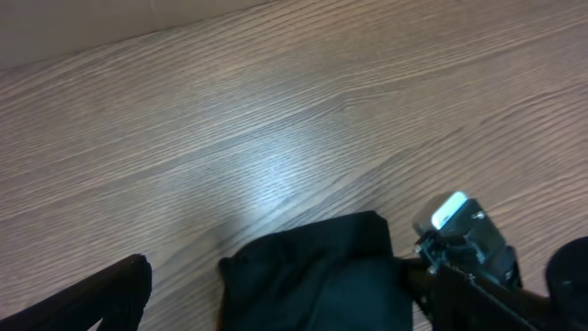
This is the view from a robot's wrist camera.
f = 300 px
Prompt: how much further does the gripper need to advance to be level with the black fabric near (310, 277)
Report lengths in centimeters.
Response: Estimated 16 cm.

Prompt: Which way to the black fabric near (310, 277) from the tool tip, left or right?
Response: My answer: right.

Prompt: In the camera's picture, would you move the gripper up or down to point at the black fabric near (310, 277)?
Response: Camera frame says down.

